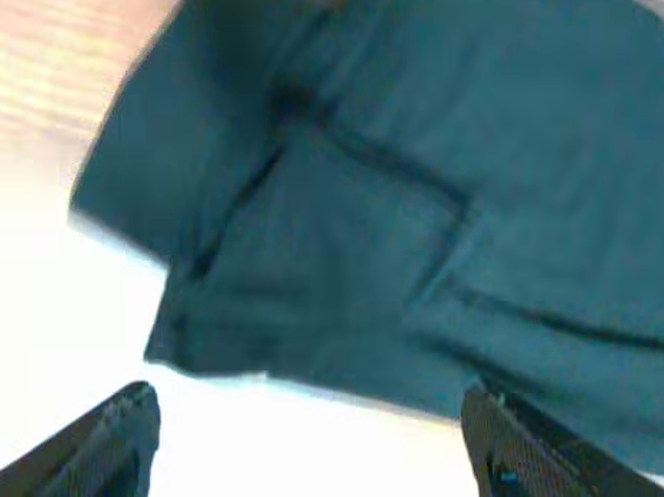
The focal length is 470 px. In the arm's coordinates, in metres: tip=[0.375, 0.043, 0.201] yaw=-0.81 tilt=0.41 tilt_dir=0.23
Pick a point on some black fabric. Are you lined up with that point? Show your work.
Black fabric: pixel (440, 186)
Where the gripper would land: (241, 258)
Error right in the picture ≈ 0.135 m
Error up in the picture ≈ 0.046 m
Picture right, in the arm's axes = (cos(yaw), sin(yaw)) = (cos(-0.81), sin(-0.81)) = (0.689, -0.724)
Picture up, in the arm's axes = (-sin(yaw), cos(yaw)) = (0.724, 0.689)
Move = error right × picture right + error up × picture up = 0.135 × (0.689, -0.724) + 0.046 × (0.724, 0.689) = (0.126, -0.066) m
Target = tip + move = (0.375, 0.043) + (0.126, -0.066) = (0.501, -0.023) m
Distance to move = √(0.126² + (-0.066)²) = 0.142 m
Lined up (within 0.02 m)? 0.142 ≥ 0.02, so no
